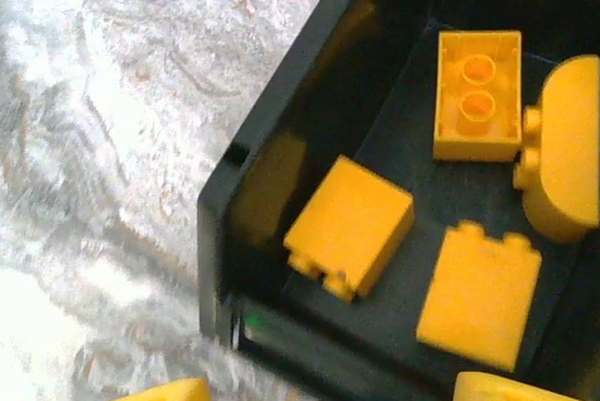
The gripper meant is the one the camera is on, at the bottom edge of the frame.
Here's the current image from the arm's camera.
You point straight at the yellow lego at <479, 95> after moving 5.8 cm right and 3.2 cm up.
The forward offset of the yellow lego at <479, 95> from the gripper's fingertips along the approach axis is 12.2 cm.
